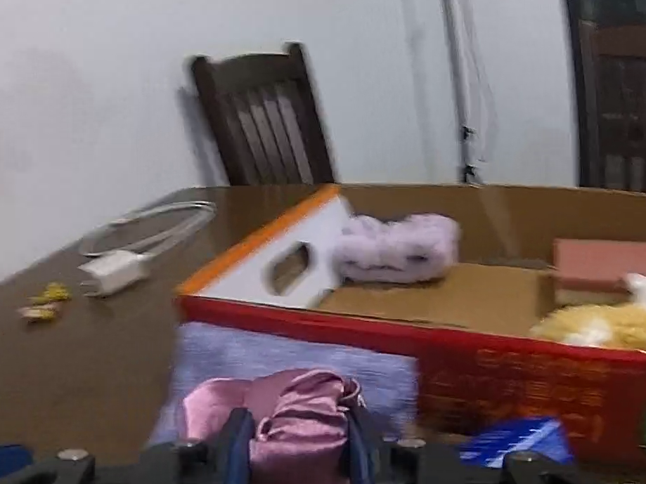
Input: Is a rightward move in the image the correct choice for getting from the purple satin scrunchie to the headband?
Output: yes
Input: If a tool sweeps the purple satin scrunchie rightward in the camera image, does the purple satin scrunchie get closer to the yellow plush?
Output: yes
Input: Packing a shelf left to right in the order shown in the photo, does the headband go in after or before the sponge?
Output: before
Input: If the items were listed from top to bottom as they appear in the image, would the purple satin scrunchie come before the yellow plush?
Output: no
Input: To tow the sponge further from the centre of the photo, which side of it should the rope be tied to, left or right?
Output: right
